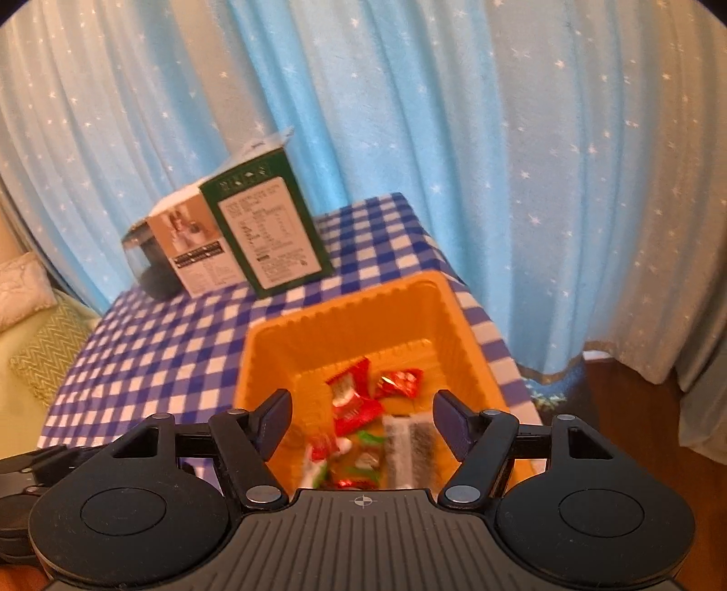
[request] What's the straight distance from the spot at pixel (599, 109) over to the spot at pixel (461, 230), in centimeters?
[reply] 45.4 centimeters.
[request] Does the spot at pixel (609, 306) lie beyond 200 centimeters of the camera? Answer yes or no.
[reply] No.
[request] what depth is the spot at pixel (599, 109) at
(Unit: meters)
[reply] 0.476 meters.
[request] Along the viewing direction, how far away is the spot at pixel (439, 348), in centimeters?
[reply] 33.3 centimeters.
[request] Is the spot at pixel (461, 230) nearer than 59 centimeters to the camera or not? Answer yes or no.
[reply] No.
